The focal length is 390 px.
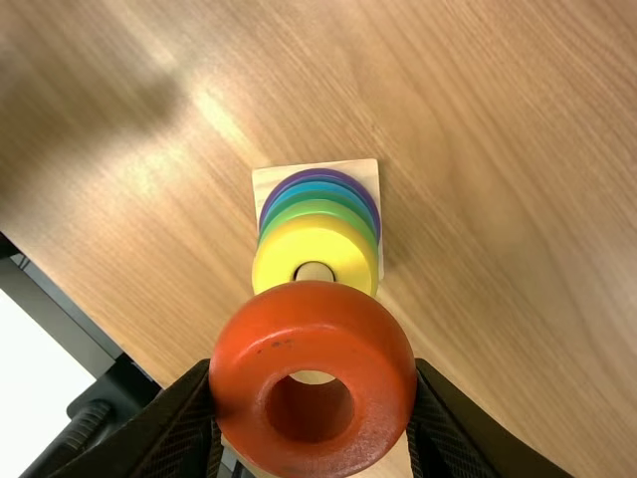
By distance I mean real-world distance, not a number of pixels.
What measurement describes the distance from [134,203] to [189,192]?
4.2 centimetres

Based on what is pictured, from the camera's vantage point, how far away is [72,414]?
31.2 centimetres

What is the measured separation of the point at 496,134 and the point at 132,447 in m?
0.278

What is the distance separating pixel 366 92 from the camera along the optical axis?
0.262m

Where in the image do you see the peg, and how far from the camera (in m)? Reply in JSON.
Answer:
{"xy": [316, 272], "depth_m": 0.145}

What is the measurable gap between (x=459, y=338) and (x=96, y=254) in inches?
11.16

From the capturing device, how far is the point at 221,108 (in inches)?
10.44

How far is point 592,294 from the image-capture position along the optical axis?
0.949 ft

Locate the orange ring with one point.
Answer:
(314, 325)

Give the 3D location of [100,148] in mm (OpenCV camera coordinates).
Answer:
(-150, -65, 272)

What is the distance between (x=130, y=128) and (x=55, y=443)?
0.227 meters

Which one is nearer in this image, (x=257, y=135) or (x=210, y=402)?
(x=210, y=402)

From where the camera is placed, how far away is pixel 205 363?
0.094 m

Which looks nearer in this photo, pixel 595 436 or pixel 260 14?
pixel 260 14

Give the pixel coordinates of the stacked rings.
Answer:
(316, 233)

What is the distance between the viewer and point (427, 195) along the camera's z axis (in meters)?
0.276

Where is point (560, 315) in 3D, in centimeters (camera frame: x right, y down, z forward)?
(19.1, 5.7, 29.3)

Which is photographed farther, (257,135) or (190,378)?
(257,135)

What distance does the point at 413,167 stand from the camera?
0.272 meters

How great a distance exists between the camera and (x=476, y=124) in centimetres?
26.5
